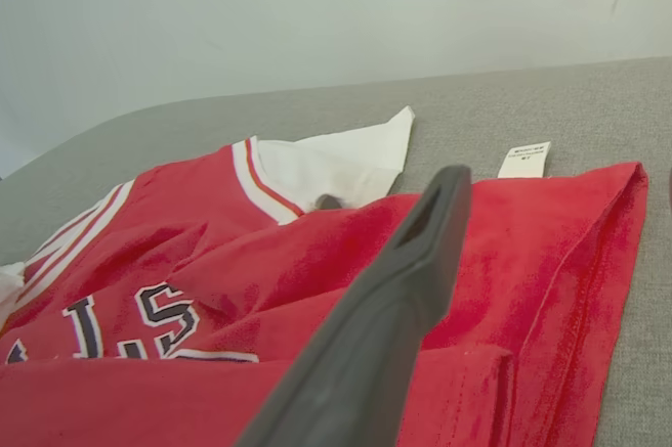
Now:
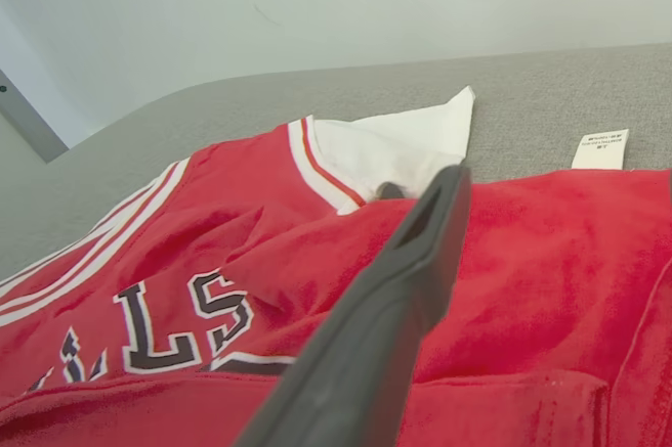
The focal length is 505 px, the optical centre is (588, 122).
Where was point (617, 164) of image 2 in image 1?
[538, 172]
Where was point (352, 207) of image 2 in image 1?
[292, 217]
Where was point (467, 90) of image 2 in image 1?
[407, 110]
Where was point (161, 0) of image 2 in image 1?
[101, 25]
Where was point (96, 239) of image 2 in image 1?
[44, 259]
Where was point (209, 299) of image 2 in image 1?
[156, 309]
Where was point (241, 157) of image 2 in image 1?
[185, 177]
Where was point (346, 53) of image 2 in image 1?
[293, 76]
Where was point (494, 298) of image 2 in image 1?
hidden
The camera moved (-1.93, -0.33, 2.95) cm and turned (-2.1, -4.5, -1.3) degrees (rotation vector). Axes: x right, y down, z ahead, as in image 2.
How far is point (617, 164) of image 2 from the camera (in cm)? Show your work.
Match in image 1: (538, 172)
Lens distortion: small
Without the rotation = (538, 172) rotated by (2.1, 4.5, 1.3) degrees = (577, 152)
Parallax in x = 577 - 617 = -40 px
Pixels from centre = 577 - 588 = -11 px
Depth = (focal length · move right - pixels from centre · move ahead) / parallax = (505 · (-1.93) - (-11) · 2.95) / (-40) = (-974.65 - (-32.45)) / (-40) = -942.2 / (-40) = 23.6 cm
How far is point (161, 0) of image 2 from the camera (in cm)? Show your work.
Match in image 1: (101, 25)
Lens distortion: too large to triangulate
Depth ≈ 69.0 cm
